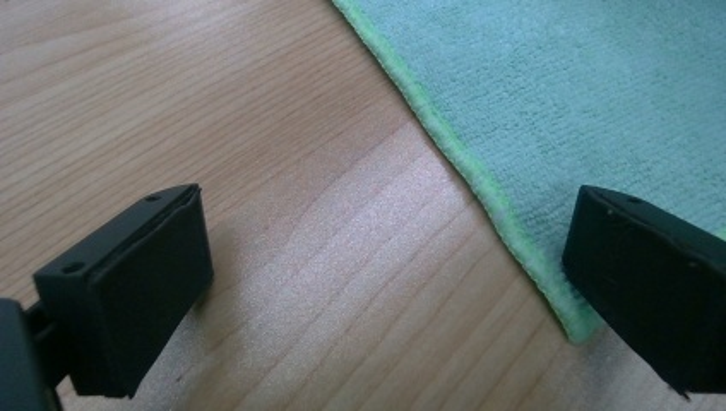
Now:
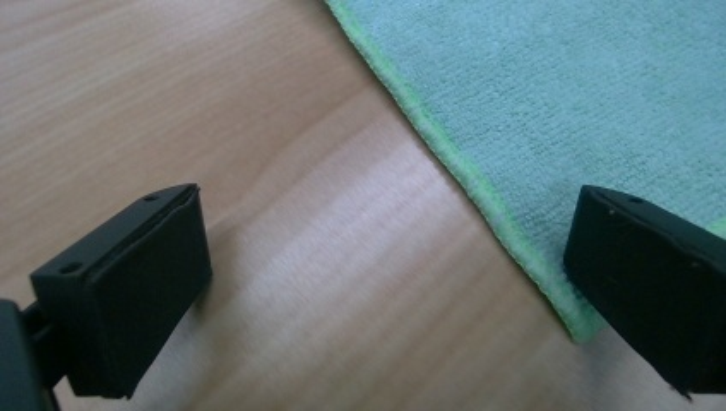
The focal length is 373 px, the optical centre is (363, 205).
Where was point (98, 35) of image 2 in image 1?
[114, 78]
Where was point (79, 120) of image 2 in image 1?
[99, 173]
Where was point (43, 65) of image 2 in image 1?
[58, 114]
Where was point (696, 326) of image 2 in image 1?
on the gripper
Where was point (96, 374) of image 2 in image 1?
on the gripper
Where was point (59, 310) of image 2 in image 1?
on the gripper
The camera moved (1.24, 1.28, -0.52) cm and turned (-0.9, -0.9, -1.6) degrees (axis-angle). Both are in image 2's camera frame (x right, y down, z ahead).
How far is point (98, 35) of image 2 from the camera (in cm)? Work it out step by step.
Match in image 1: (114, 78)
Lens distortion: small
With the camera's turn undone = (114, 78) rotated by (0.9, 0.9, 1.6) degrees = (125, 66)
Disparity in y = 66 - 35 = 31 px
Pixels from centre = 66 - 205 = -139 px
Depth = (focal length * move down - pixels from centre * move ahead) / disparity = (373 * 1.28 - (-139) * (-0.52)) / 31 = (477.44 - 72.28) / 31 = 405.16 / 31 = 13.1 cm
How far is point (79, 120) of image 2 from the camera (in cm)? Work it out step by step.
Match in image 1: (99, 173)
Lens distortion: small
With the camera's turn undone = (99, 173) rotated by (0.9, 0.9, 1.6) degrees = (108, 160)
Disparity in y = 160 - 120 = 40 px
Pixels from centre = 160 - 205 = -45 px
Depth = (focal length * move down - pixels from centre * move ahead) / disparity = (373 * 1.28 - (-45) * (-0.52)) / 40 = (477.44 - 23.4) / 40 = 454.04 / 40 = 11.4 cm
